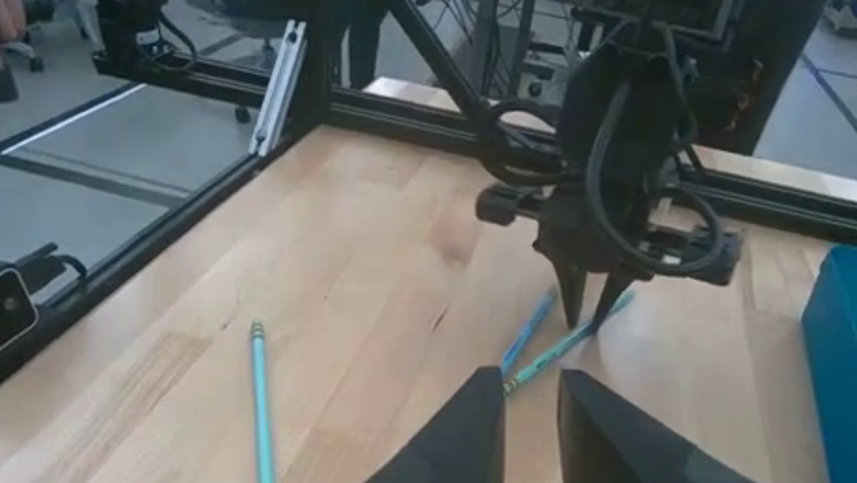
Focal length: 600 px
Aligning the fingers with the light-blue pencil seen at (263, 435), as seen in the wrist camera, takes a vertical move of 13.6 cm down.
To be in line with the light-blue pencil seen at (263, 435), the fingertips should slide 13.3 cm to the left.
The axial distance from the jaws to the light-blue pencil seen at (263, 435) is 20.4 cm.
